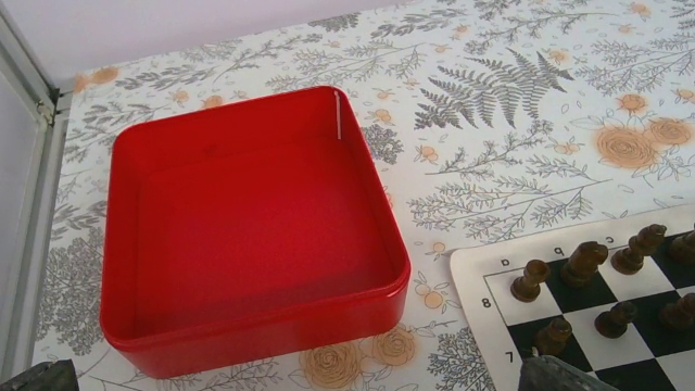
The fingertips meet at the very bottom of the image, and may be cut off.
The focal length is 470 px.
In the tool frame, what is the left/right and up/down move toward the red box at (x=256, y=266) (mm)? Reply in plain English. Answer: To center the red box at (x=256, y=266) on the tool axis, the gripper moves 26 millimetres to the left and 105 millimetres down.
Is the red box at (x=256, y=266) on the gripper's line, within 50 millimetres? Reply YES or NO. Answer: NO
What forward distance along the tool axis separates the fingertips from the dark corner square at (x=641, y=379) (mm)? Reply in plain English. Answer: Measured along the approach axis, the fingertips are short of the dark corner square at (x=641, y=379) by 135 millimetres.
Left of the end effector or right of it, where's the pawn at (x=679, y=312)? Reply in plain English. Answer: Relative to my fingers, the pawn at (x=679, y=312) is on my right.
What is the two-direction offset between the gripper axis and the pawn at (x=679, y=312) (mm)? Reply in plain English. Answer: The sideways and vertical offset from the gripper's axis to the pawn at (x=679, y=312) is 228 millimetres to the right and 96 millimetres down.
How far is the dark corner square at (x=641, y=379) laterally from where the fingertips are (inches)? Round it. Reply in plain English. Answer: The lateral move that lines the hand up with the dark corner square at (x=641, y=379) is 8 inches to the right.
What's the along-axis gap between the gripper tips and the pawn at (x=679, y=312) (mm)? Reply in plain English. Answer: Counting only the direction the gripper points, the pawn at (x=679, y=312) is ahead of the jaw tips by 156 millimetres.
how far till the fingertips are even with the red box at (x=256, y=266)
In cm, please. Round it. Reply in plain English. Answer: Projected onto the approach axis, the distance from the fingertips to the red box at (x=256, y=266) comes to 22 centimetres.
